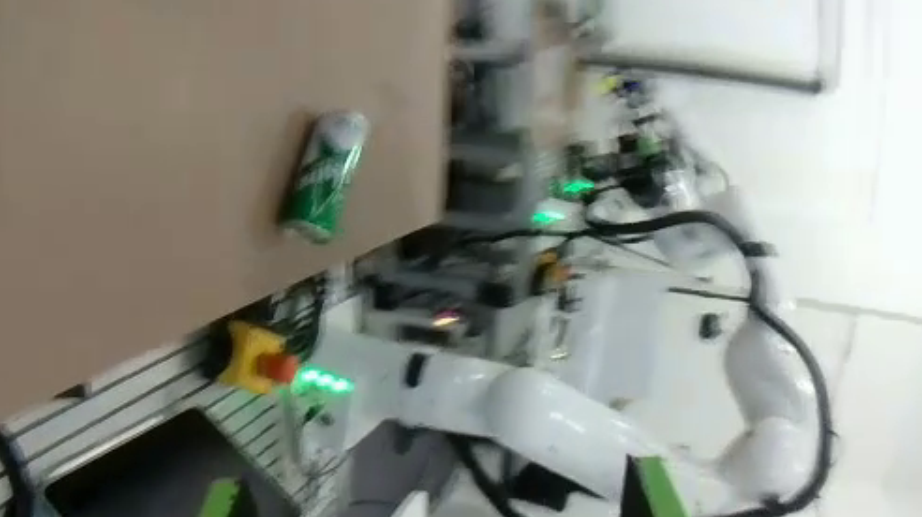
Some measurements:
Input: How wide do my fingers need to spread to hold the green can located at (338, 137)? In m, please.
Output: 0.052 m.
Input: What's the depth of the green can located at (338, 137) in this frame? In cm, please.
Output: 66.0 cm.
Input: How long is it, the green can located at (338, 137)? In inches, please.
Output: 5.2 in.
